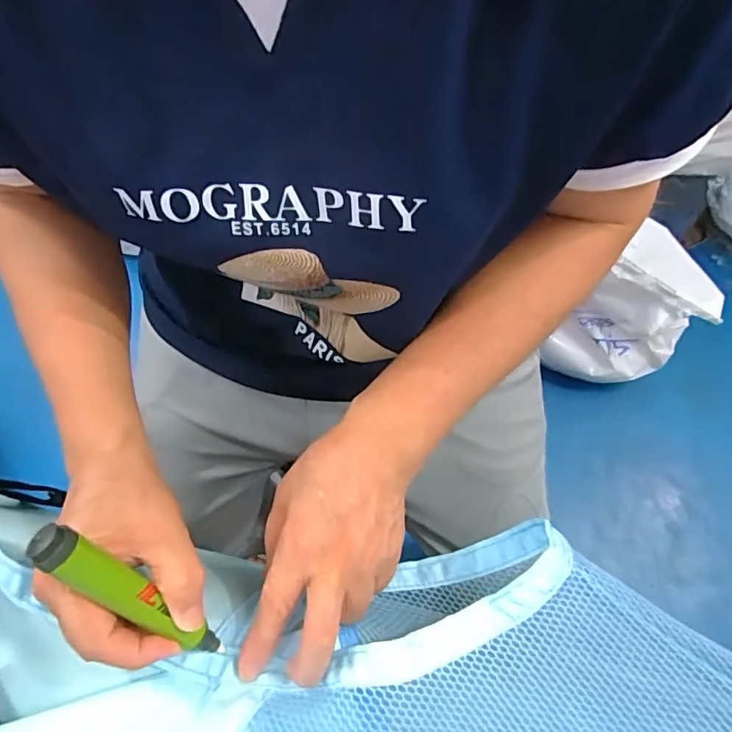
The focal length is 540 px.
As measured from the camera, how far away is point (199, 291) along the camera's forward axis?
1.313 feet

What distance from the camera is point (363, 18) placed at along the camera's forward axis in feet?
0.622

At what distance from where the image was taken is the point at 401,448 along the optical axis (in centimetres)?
30.1

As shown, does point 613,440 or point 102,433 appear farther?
point 613,440

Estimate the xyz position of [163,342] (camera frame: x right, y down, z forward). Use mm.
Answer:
(-181, -21, 479)

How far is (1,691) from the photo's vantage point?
29.3 cm

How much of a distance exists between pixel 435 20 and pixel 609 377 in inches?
36.41

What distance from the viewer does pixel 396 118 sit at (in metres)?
0.209

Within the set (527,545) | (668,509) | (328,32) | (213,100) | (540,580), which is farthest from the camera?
(668,509)

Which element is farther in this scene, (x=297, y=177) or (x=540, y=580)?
(x=540, y=580)

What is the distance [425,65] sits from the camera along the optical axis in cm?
19.3

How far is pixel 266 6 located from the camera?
0.638 ft

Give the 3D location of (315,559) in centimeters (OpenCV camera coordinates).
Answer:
(-2.6, 10.0, 27.6)

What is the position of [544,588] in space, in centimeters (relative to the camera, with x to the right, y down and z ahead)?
(9.5, 11.8, 28.4)

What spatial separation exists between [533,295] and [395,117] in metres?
0.142

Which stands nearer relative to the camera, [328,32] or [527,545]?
[328,32]

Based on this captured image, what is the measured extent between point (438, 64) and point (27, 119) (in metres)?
0.171

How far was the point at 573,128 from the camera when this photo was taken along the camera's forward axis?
0.721 ft

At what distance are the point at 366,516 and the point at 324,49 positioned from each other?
218 millimetres

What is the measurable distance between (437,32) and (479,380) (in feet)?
0.594

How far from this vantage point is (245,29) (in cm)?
20.1

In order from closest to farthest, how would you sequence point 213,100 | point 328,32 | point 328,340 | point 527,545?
point 328,32 → point 213,100 → point 527,545 → point 328,340
